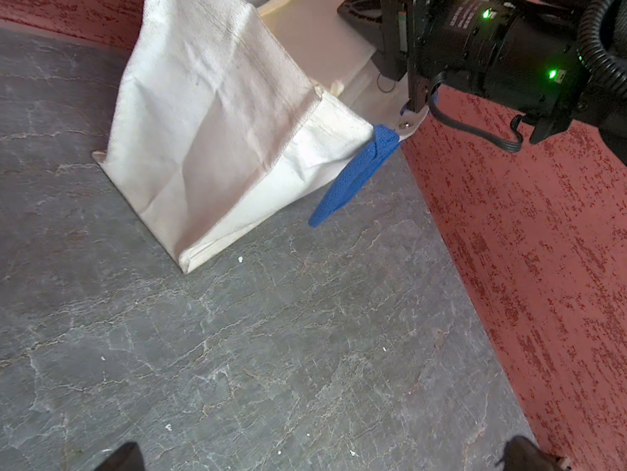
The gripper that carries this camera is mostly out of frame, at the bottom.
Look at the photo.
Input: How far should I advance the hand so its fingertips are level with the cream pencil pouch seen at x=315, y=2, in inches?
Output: around 14 inches
